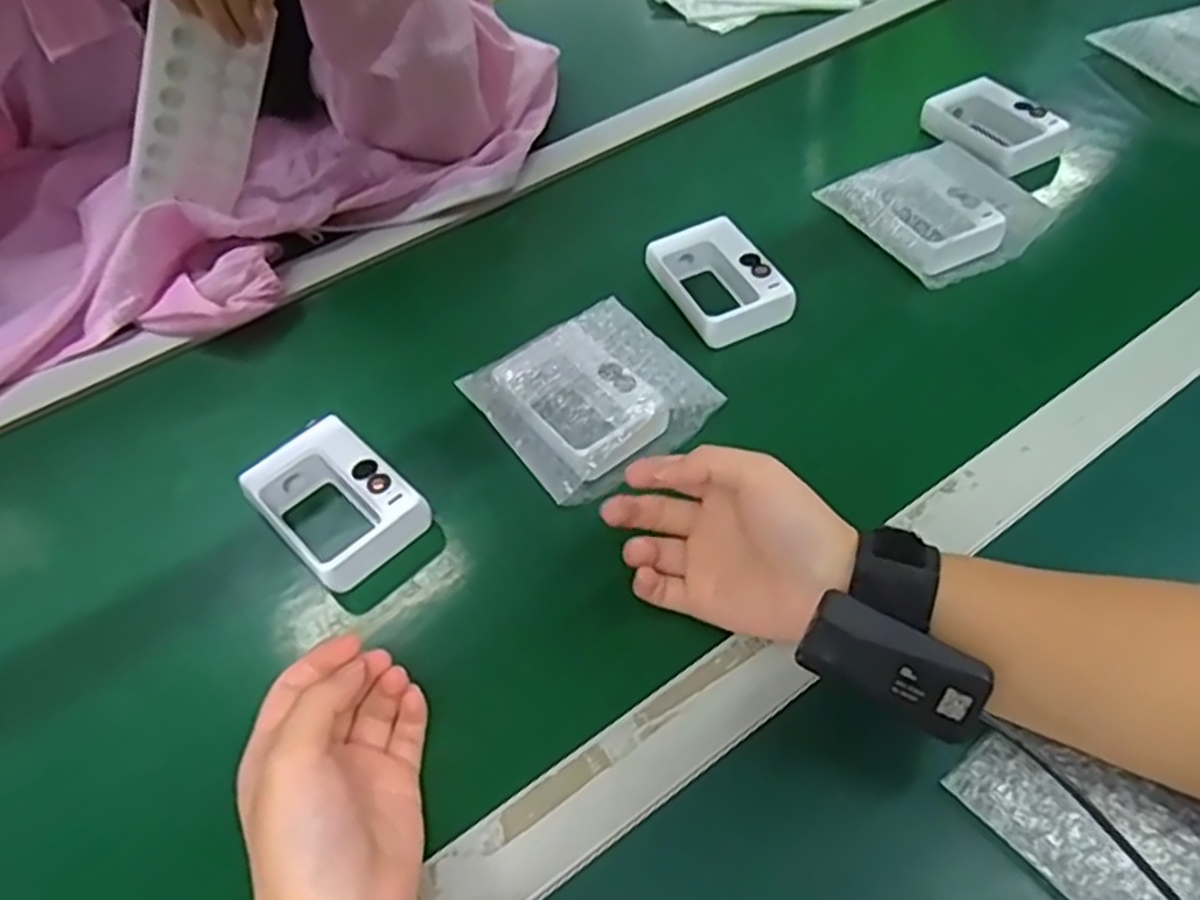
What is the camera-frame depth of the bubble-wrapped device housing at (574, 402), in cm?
49.2
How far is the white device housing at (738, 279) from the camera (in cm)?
55.3
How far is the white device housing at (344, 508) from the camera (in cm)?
46.0
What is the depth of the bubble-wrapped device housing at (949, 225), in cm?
58.4
